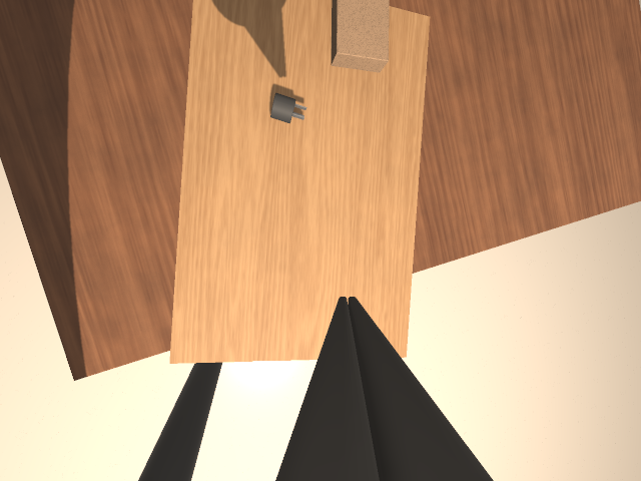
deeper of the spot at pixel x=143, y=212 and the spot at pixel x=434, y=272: spot at pixel x=434, y=272
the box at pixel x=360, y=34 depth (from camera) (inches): 14.5
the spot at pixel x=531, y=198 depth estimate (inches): 18.4
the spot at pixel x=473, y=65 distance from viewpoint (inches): 17.3
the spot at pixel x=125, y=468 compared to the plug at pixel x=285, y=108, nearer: plug at pixel x=285, y=108
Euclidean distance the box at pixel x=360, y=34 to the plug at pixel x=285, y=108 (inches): 5.5
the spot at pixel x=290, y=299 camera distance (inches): 15.1
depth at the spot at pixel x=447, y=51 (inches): 16.9
